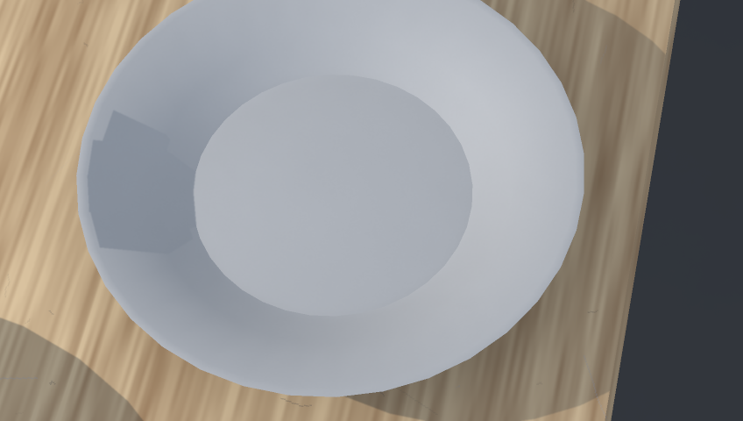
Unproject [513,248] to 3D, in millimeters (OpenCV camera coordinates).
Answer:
(48, 13, 635)

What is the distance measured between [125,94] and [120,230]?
54mm

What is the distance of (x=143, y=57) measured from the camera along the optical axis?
2.198 ft

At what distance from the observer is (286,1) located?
2.249 feet

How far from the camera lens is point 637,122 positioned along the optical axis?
675mm

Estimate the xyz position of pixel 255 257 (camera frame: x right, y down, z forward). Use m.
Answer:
(-0.040, 0.016, 0.647)

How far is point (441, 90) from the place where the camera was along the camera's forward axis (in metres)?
0.676

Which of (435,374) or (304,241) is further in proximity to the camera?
(304,241)

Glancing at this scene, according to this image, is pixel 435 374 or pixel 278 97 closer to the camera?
pixel 435 374

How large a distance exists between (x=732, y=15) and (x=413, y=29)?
3.262ft

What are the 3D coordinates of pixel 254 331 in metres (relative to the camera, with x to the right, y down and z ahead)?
(-0.039, 0.040, 0.625)

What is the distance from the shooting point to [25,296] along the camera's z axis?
64.6 centimetres

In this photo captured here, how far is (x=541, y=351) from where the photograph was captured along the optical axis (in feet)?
2.069

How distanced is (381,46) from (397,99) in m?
0.021

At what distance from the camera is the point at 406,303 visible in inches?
25.00

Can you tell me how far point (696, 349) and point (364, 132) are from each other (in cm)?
84.6

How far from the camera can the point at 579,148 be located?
2.116 feet

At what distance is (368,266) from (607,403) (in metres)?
0.093

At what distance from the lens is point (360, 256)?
64.6cm

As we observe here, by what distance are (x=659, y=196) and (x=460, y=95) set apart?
0.888 m

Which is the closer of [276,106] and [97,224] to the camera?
[97,224]
